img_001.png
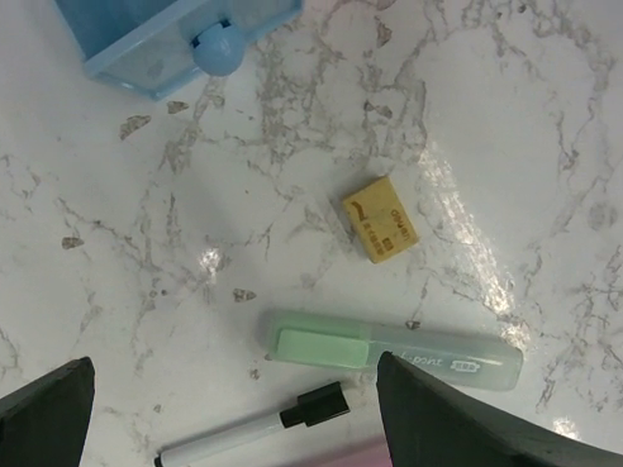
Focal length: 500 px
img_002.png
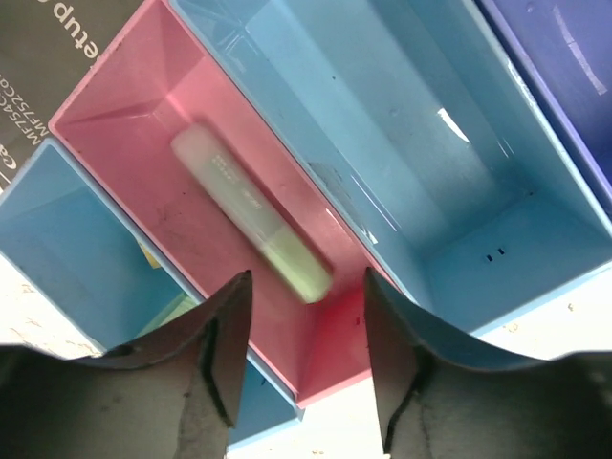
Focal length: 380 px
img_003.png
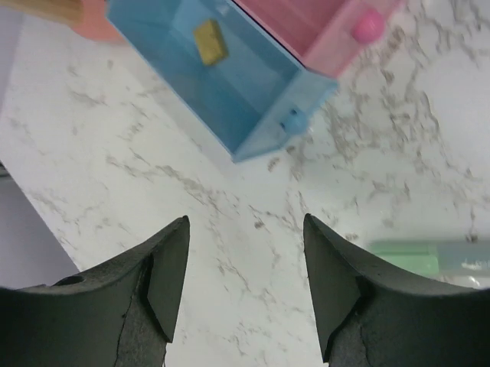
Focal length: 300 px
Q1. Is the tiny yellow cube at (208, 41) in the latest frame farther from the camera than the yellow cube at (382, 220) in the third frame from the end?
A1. yes

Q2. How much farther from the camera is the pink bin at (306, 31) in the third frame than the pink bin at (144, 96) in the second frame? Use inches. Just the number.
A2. 1.9

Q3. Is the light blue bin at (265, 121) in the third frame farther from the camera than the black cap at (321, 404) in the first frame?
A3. no

